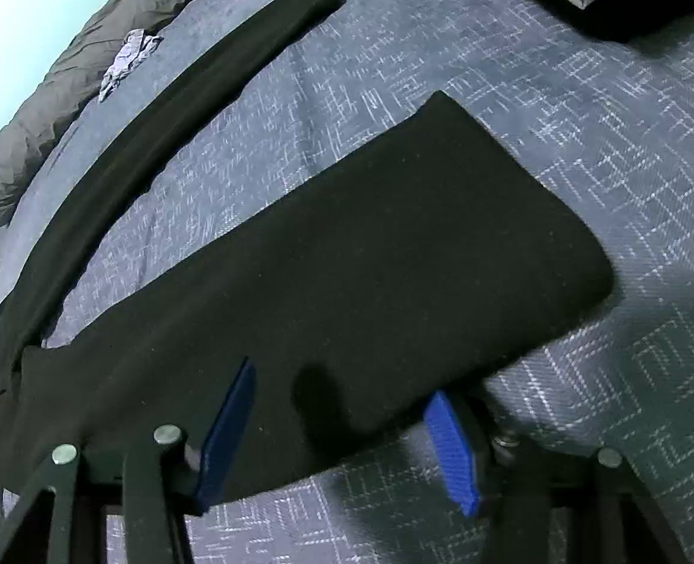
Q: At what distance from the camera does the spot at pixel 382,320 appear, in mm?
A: 120
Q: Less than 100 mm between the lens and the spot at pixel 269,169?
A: no
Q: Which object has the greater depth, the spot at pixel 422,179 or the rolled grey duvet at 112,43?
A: rolled grey duvet at 112,43
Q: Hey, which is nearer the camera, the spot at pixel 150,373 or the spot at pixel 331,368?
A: spot at pixel 331,368
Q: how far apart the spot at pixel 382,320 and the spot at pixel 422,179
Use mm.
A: 56
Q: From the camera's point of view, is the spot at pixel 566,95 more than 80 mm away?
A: yes
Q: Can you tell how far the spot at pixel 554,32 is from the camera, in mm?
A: 134
